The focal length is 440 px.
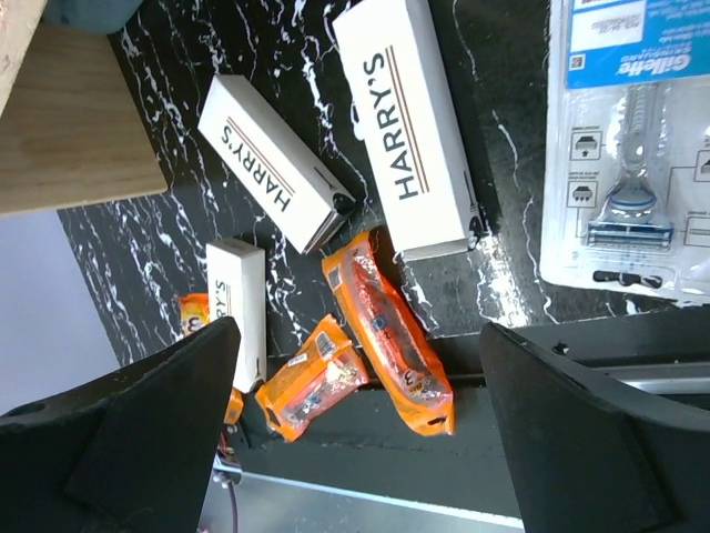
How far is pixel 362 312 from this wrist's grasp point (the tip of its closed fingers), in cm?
20.9

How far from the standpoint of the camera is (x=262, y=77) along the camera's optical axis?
1.272 ft

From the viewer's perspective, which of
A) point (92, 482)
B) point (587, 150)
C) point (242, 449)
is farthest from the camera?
point (242, 449)

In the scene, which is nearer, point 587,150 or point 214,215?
point 587,150

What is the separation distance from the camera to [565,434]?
0.280 feet

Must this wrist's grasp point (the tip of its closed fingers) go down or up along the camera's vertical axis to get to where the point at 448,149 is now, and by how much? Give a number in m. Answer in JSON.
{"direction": "up", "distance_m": 0.097}

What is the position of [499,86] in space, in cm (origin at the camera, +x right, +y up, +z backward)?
(8.9, 11.7, -27.4)

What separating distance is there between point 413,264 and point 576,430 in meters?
0.272

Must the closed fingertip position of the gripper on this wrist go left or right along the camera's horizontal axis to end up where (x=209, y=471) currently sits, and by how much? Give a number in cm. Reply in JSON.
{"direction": "left", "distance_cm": 4.1}

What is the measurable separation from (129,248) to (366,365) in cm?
42.6

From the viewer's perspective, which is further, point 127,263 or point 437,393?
point 127,263

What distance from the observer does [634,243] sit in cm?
25.0

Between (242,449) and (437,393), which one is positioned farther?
(242,449)

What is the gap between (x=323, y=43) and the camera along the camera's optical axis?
0.341m

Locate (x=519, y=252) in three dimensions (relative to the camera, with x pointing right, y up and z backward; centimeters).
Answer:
(11.0, 1.3, -29.7)

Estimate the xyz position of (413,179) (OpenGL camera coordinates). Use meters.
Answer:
(0.036, 0.061, -0.289)

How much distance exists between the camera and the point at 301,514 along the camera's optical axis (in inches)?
21.76

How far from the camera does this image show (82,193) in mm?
452

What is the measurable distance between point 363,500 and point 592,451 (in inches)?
17.76

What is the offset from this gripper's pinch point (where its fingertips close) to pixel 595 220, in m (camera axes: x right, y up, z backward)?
(0.143, 0.050, -0.109)

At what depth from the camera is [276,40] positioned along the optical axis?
366mm

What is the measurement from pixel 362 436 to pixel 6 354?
646 millimetres

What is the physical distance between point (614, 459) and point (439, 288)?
0.902 feet

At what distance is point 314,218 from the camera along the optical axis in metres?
0.353

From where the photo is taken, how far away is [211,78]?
428 millimetres

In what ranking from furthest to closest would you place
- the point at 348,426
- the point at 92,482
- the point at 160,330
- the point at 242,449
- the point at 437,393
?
1. the point at 160,330
2. the point at 242,449
3. the point at 348,426
4. the point at 437,393
5. the point at 92,482

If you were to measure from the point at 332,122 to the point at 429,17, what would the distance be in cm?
11.4
